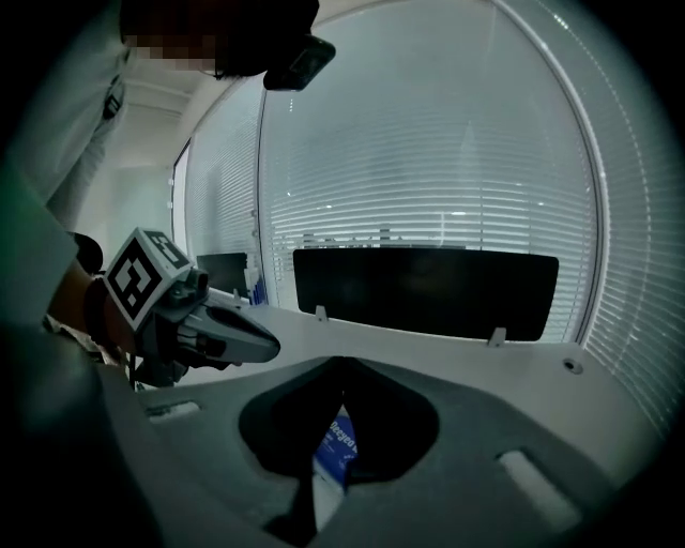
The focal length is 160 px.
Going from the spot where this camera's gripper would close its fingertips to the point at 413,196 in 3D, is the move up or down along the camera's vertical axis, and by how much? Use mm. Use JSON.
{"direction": "up", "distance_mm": 242}

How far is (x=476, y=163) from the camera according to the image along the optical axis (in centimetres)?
27.4

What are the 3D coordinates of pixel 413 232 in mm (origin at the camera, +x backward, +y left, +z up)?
(-380, -174, 100)

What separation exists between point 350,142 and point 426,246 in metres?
0.362

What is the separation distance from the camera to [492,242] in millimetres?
299

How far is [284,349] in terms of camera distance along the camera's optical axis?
404 mm

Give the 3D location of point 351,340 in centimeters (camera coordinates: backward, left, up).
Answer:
(-43.2, -2.1, -19.2)

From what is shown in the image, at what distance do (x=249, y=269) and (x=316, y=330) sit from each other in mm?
439

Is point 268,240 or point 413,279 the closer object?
point 413,279

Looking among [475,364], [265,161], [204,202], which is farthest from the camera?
[204,202]

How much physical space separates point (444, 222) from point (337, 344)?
419 mm

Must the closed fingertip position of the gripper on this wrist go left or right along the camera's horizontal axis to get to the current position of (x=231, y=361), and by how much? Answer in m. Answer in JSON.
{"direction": "left", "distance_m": 0.100}

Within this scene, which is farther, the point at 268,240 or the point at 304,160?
the point at 268,240

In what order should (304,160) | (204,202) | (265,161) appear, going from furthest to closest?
(204,202), (265,161), (304,160)

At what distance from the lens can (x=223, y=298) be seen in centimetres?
80.1

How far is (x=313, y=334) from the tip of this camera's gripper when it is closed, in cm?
40.1

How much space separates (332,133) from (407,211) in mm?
339

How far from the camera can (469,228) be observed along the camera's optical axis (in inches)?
12.58

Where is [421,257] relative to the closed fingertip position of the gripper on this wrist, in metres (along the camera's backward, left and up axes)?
(-0.261, -0.193, 0.090)

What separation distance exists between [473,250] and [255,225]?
752 millimetres

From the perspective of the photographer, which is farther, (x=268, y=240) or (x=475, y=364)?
(x=268, y=240)

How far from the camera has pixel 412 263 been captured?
1.242 feet

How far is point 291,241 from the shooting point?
54.9cm

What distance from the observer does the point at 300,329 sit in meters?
0.505

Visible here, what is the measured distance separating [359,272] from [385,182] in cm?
25.2

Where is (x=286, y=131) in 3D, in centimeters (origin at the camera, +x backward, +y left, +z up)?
(-46.9, 21.6, 52.9)

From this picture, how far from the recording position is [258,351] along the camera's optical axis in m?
0.141
